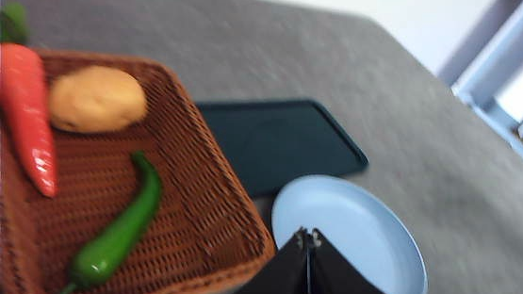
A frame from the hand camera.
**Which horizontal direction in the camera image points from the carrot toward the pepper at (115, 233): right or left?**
Right.

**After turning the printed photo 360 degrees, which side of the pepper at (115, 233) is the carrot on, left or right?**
Left.

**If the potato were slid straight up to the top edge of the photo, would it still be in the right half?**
No.

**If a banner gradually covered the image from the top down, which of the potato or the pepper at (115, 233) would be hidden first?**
The potato.

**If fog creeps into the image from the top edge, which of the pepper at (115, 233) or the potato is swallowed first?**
The potato.

